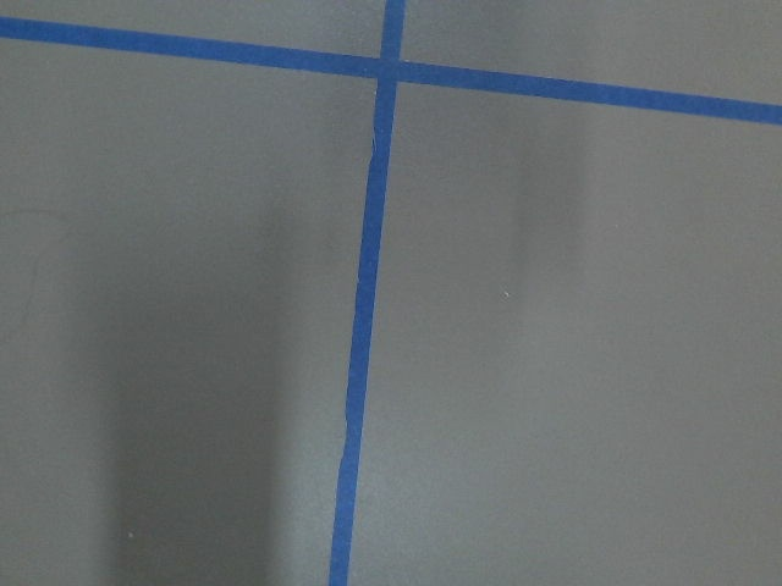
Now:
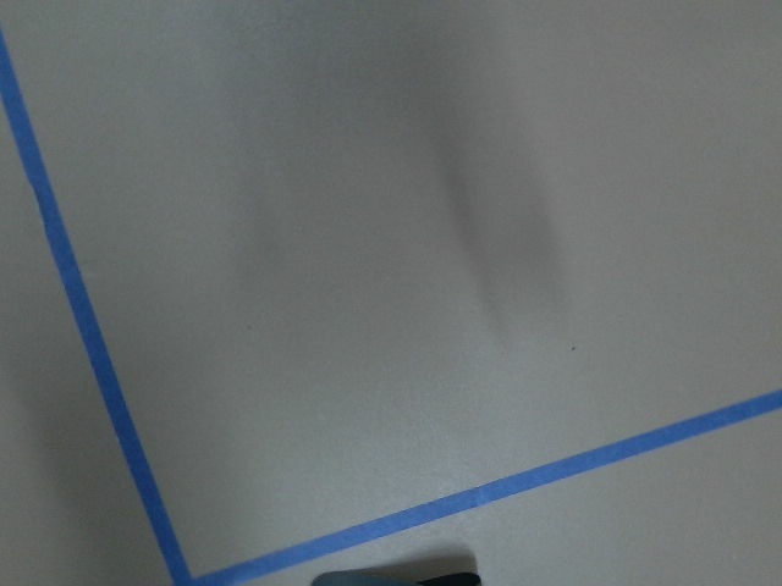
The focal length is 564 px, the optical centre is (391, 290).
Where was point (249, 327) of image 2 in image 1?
out of view
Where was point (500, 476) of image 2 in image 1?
out of view
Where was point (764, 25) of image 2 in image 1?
out of view
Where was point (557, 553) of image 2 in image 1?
out of view
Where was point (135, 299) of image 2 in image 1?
[383, 539]
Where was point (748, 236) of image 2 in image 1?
out of view
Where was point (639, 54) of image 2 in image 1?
out of view
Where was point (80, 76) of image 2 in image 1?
[424, 338]
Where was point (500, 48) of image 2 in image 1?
[773, 451]
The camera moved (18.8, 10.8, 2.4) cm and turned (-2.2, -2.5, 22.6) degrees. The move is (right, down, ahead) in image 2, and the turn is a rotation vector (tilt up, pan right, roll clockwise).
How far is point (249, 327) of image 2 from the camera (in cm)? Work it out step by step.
Same point in image 1: out of view, so can't triangulate
Depth by eye: about 28.7 cm
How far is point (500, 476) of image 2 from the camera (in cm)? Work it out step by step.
Same point in image 1: out of view, so can't triangulate
Depth by eye: about 29.8 cm
